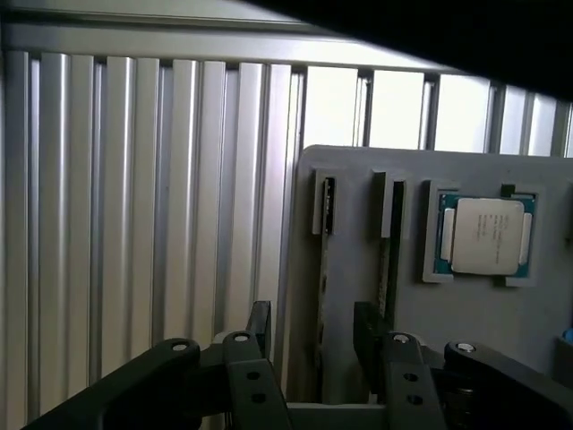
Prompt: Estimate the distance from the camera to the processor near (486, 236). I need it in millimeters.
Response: Approximately 193 millimeters.

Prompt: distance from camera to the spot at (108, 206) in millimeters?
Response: Approximately 214 millimeters.

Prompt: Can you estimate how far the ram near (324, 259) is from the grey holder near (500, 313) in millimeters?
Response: Approximately 113 millimeters.

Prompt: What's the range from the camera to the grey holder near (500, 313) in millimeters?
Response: Approximately 209 millimeters.

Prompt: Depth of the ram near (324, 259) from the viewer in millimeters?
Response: Approximately 200 millimeters.

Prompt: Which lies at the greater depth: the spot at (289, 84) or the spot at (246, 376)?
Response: The spot at (289, 84).

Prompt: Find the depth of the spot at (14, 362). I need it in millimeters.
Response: Approximately 219 millimeters.

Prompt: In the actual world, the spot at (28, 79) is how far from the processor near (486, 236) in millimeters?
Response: Approximately 283 millimeters.

